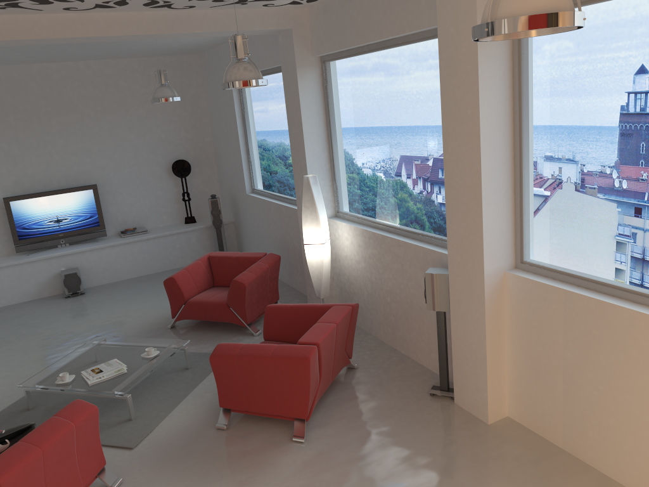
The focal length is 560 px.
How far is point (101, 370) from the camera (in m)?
5.213
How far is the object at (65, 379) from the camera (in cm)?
514.4
